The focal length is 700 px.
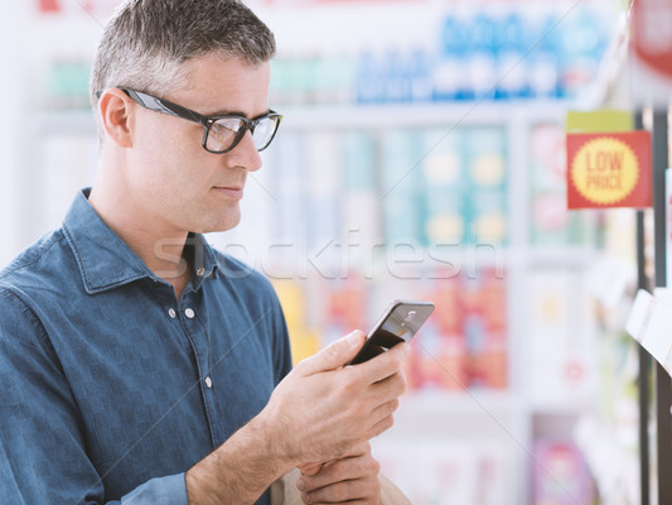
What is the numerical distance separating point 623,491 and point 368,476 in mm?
1061

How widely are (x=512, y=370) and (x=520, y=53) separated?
1532 mm

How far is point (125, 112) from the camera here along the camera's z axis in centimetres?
143

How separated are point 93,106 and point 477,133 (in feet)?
7.37

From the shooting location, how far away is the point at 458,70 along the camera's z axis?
11.2 feet

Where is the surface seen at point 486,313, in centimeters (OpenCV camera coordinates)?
(74, 30, 345)

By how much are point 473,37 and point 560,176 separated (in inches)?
31.2

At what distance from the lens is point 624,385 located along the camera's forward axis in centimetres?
230

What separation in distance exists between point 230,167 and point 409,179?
80.0 inches

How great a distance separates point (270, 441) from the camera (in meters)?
1.18

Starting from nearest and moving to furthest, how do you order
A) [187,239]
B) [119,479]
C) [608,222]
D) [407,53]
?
[119,479]
[187,239]
[608,222]
[407,53]

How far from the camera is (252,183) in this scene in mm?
3363

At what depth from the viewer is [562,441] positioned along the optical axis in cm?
368

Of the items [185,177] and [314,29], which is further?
[314,29]

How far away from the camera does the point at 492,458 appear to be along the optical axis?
3486 millimetres

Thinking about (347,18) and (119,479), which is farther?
(347,18)

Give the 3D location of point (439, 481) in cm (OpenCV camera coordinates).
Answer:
(51, 114, 348)

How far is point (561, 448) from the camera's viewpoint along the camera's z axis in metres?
3.51

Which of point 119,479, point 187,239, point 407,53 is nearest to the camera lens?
point 119,479

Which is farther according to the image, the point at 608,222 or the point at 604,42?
the point at 604,42

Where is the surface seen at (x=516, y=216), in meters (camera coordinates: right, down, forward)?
(0.86, -0.17, 3.37)

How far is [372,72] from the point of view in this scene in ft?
11.2

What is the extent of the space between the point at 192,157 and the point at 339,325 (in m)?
2.20
